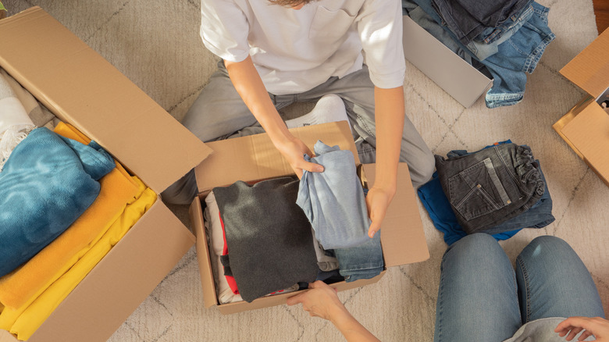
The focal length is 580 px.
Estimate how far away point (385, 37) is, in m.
1.156
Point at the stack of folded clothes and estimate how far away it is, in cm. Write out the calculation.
Pixel: (288, 233)
Endpoints: (210, 253), (365, 211)
Size in pixels = sqrt((365 - 210)^2 + (253 - 211)^2) = 161 px
True size ≈ 34.5 cm
Depth = focal length * true size / size in pixels = 580 * 34.5 / 161 = 124.3 cm
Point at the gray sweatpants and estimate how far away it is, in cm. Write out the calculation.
Pixel: (241, 121)
Endpoints: (183, 121), (414, 128)
Size in pixels = sqrt((414 - 183)^2 + (128 - 121)^2) = 231 px
True size ≈ 59.5 cm
Depth = focal length * true size / size in pixels = 580 * 59.5 / 231 = 149.4 cm
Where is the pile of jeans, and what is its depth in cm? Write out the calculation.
Pixel: (488, 192)
Endpoints: (419, 197), (547, 189)
Size in pixels = sqrt((547 - 419)^2 + (197 - 189)^2) = 128 px
True size ≈ 34.5 cm
Depth = focal length * true size / size in pixels = 580 * 34.5 / 128 = 156.3 cm
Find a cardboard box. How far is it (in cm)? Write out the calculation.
Pixel: (272, 166)
Endpoints: (200, 190), (420, 218)
Size in pixels = sqrt((420 - 200)^2 + (218 - 190)^2) = 222 px
True size ≈ 51.0 cm
Depth = focal length * true size / size in pixels = 580 * 51.0 / 222 = 133.2 cm
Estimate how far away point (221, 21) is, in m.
1.137
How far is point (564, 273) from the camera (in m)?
1.403
